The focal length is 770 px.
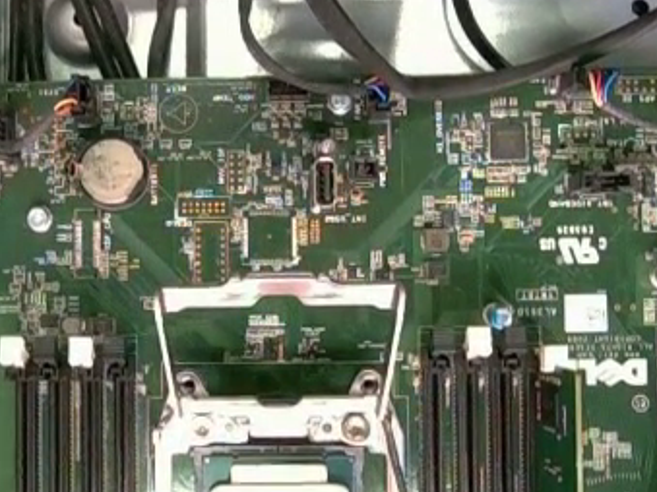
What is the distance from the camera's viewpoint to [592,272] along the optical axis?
0.24 meters

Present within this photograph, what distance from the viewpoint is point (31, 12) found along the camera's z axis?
0.818 feet

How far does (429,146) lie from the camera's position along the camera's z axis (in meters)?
0.24

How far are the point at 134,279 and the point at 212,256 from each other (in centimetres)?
2.5

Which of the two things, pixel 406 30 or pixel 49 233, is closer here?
pixel 49 233

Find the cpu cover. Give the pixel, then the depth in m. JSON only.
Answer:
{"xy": [280, 293], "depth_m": 0.233}

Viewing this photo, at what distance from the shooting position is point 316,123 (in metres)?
0.24

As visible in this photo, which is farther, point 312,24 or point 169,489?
point 312,24

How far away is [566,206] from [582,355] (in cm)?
4.6

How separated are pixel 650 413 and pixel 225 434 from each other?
0.13 meters

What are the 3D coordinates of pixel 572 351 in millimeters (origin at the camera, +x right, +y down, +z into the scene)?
(74, 32, 244)

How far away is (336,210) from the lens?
9.46 inches

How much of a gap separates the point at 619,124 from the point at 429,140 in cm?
5.9

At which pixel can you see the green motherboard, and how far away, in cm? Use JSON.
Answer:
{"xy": [531, 235], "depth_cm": 24.4}

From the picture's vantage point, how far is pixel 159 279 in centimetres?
23.5

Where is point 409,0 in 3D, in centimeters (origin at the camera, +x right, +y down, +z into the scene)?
(2.7, -8.2, 25.9)

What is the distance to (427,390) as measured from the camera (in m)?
0.24

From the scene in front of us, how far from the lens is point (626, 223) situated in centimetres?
24.7
